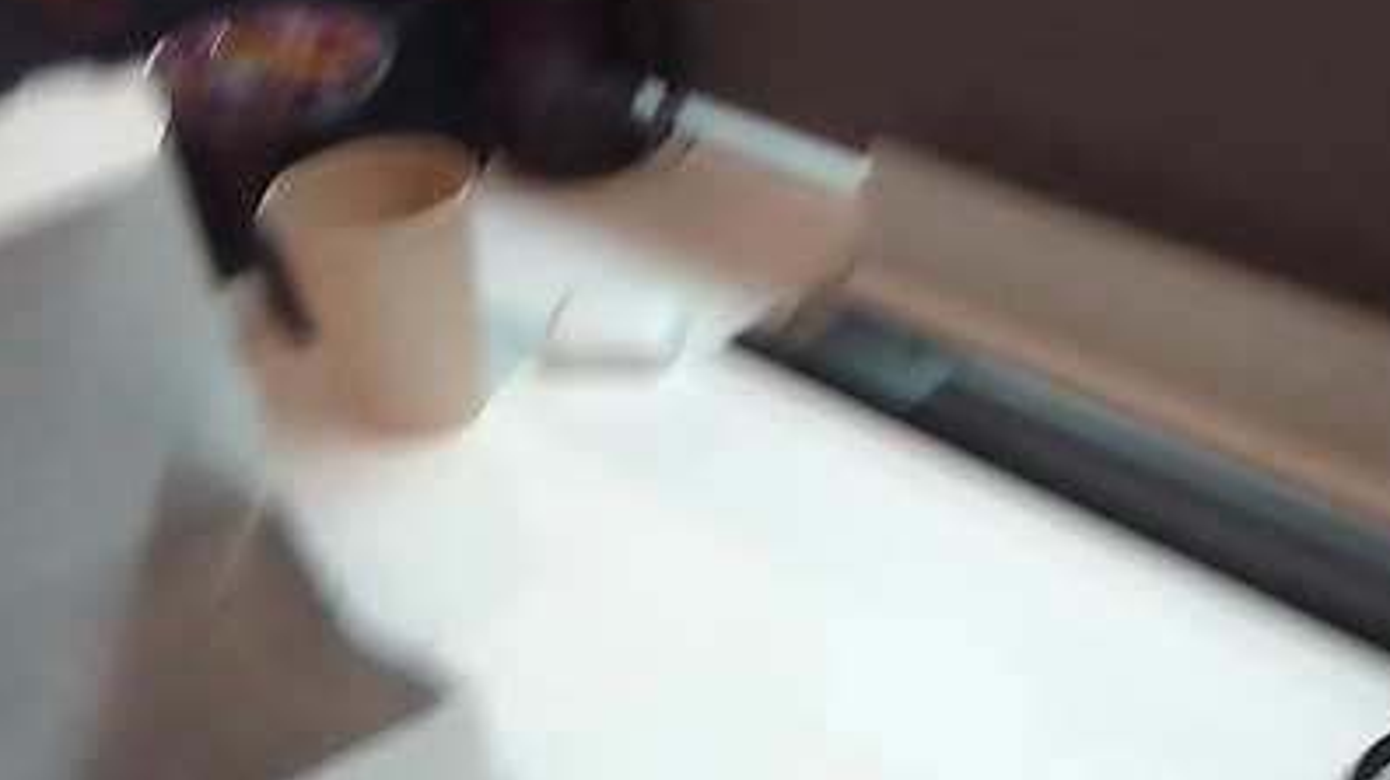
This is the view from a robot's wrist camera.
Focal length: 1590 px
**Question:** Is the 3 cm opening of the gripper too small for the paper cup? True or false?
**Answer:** true

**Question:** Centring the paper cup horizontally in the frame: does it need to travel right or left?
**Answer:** right

